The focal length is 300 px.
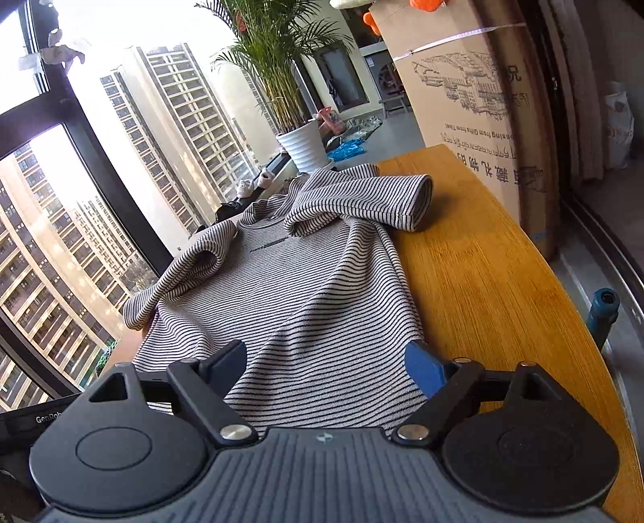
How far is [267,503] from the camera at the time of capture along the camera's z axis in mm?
37

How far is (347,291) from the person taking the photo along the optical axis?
24.0cm

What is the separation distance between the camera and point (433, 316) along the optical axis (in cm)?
19.7

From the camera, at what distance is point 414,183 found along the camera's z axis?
29.3 centimetres

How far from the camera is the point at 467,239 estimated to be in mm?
242

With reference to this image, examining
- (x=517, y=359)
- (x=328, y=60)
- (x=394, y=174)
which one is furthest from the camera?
(x=328, y=60)

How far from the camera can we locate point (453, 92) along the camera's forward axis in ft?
2.11

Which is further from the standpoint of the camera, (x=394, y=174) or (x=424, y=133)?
(x=424, y=133)

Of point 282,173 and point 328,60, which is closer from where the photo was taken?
point 282,173

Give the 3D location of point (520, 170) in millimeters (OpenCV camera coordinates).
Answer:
(493, -260, 609)

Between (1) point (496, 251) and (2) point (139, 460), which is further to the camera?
(1) point (496, 251)

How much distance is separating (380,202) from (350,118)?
3802 mm

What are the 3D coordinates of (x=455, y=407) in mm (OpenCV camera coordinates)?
(33, 34, 65)

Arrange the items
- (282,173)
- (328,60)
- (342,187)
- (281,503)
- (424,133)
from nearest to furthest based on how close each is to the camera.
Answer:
(281,503)
(342,187)
(424,133)
(282,173)
(328,60)

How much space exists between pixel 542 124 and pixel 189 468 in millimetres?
844

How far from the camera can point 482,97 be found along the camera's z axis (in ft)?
1.81

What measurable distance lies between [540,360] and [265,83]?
2.25 m

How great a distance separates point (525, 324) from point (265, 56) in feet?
7.30

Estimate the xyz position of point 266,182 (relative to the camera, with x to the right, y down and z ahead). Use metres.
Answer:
(-0.376, -0.585, 1.860)

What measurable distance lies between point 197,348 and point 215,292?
10.7cm

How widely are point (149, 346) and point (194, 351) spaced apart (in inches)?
4.27

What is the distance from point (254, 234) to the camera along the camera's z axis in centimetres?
42.0

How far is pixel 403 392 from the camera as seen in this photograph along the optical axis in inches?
5.75
